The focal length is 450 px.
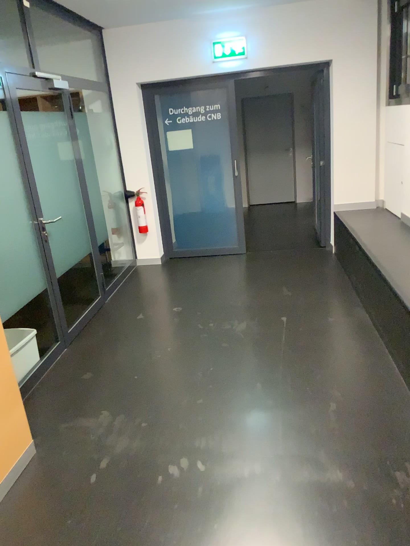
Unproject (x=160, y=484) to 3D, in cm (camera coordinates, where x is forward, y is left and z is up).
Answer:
(208, 20, -100)

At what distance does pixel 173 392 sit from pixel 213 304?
1386 mm

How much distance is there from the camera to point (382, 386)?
2.64 meters

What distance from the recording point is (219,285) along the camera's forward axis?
455cm

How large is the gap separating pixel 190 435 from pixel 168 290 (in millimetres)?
2290

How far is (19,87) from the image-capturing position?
306 centimetres

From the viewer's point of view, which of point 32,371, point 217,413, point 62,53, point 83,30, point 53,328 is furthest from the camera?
point 83,30

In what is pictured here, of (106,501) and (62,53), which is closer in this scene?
(106,501)

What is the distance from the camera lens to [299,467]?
211cm

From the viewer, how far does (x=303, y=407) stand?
254 cm

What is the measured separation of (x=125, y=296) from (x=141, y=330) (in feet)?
2.74

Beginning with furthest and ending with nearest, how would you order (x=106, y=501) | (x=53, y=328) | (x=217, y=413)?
(x=53, y=328), (x=217, y=413), (x=106, y=501)

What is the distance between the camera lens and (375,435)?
2.27 meters

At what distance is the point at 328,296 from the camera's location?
399cm

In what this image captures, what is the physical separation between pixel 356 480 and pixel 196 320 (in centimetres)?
203

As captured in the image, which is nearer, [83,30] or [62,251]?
[62,251]

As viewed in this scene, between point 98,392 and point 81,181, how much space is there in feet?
6.70

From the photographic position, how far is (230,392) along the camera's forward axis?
9.03 ft

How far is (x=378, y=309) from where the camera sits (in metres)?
3.25

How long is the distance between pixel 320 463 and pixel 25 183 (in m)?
2.44

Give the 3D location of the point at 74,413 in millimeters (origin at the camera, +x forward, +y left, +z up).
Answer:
(2695, 769, -874)

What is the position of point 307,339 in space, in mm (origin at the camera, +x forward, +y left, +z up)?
(3283, -750, -523)

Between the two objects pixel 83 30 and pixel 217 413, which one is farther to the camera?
pixel 83 30
